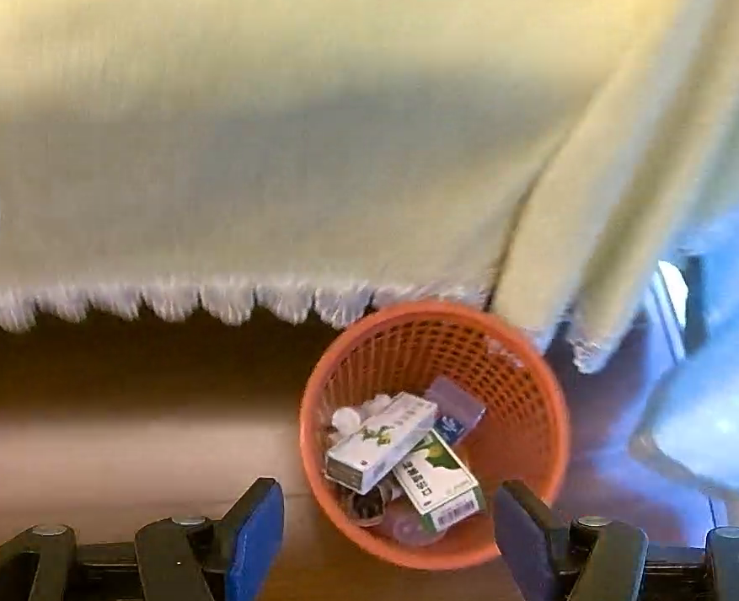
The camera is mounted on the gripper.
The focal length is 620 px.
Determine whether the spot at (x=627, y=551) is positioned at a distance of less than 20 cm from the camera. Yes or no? Yes
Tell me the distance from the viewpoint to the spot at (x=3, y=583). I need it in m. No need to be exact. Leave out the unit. 0.07
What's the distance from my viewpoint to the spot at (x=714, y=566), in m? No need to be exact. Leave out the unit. 0.07
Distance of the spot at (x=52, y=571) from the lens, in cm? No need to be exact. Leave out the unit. 7
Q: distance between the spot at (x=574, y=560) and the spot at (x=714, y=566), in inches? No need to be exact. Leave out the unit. 1
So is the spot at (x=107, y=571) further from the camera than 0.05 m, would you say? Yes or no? Yes
